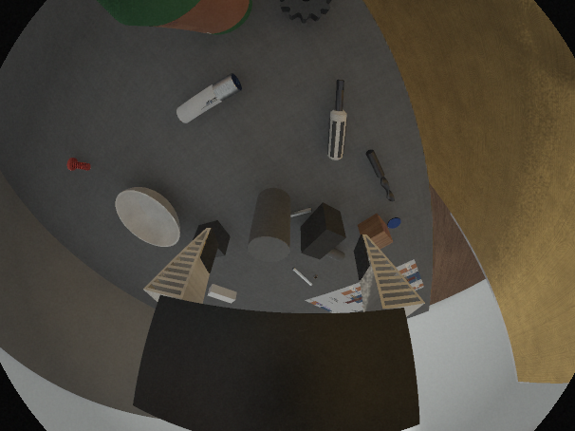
Point column 497, row 220 sits 43 centimeters from the camera.
The range from the camera to the coin located at column 394, row 222 is 29 centimeters.
A string stretched from the gear located at column 305, row 7 to the battery located at column 209, row 98 would measure 12 centimeters.
